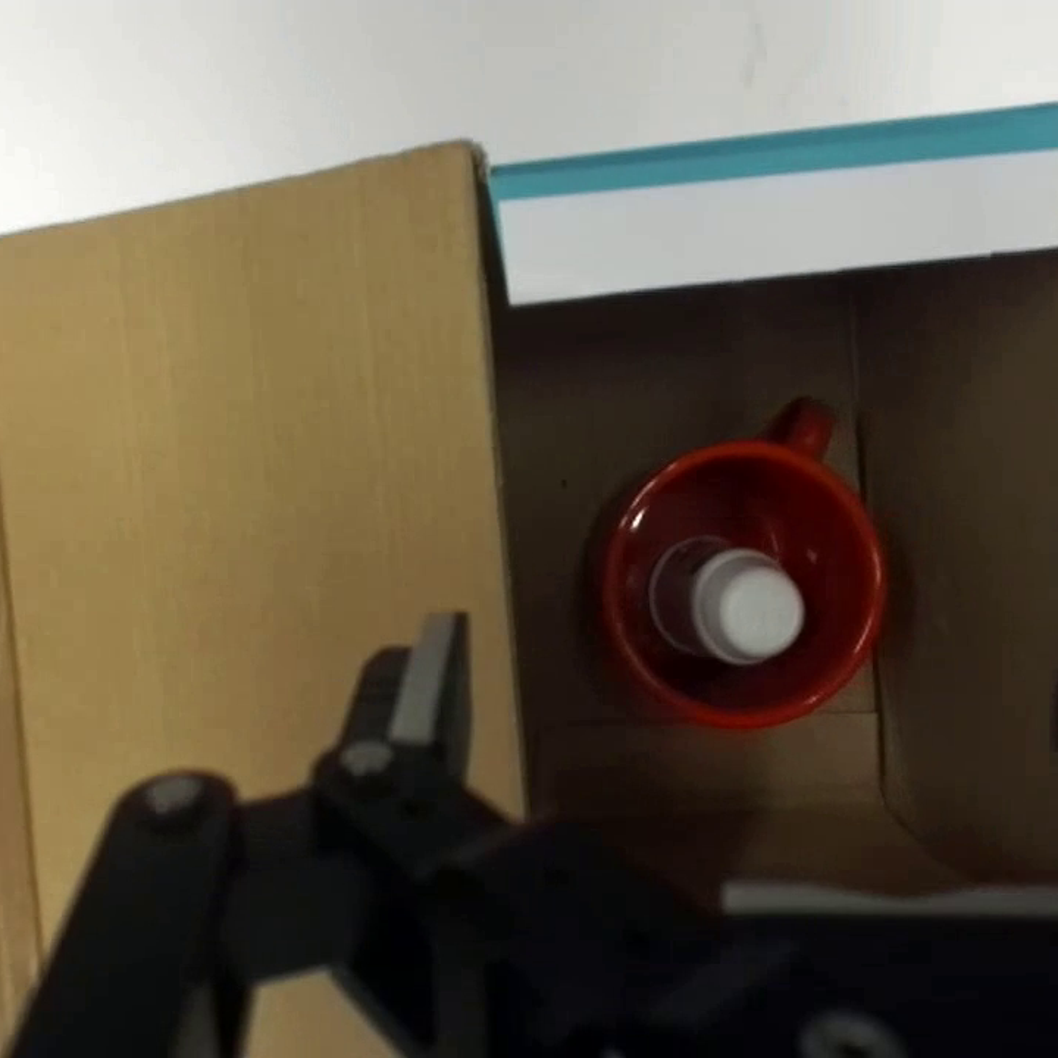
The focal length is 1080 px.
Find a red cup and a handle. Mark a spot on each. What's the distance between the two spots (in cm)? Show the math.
Red cup: at (754, 494), depth ≈ 38.1 cm
Handle: at (794, 423), depth ≈ 40.0 cm
Gap across the image ≈ 3.2 cm
Depth gap = 40.0 - 38.1 = 1.9 cm
Total distance = √(gap across the image² + depth gap²) = √(3.2² + 1.9²) = 3.7 cm
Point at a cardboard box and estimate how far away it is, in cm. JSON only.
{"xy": [271, 445], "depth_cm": 26.8}
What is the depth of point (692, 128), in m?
0.42
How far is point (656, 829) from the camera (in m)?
0.41
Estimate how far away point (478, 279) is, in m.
0.25
